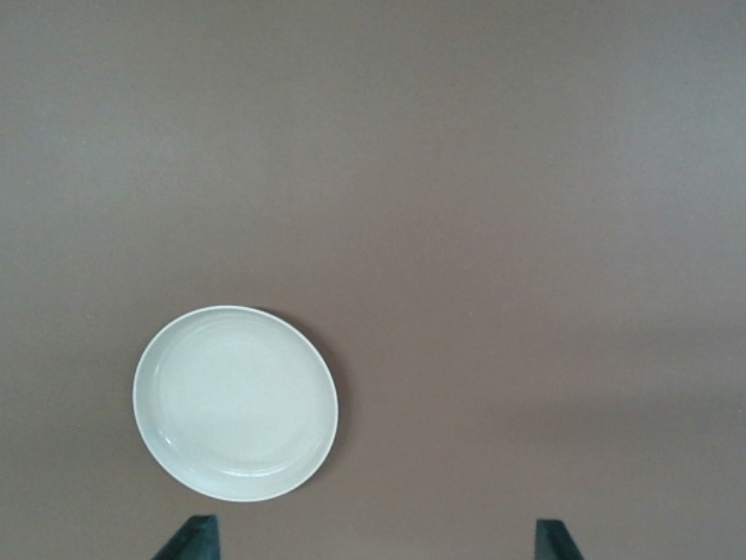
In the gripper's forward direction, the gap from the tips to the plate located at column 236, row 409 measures 37.0 centimetres.
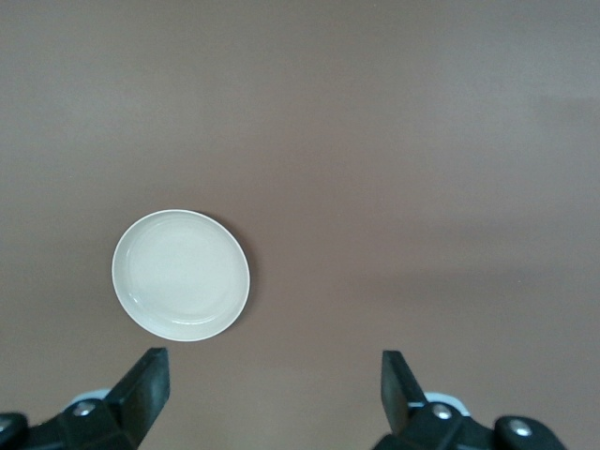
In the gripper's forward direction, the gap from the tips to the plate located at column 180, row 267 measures 37.0 centimetres.
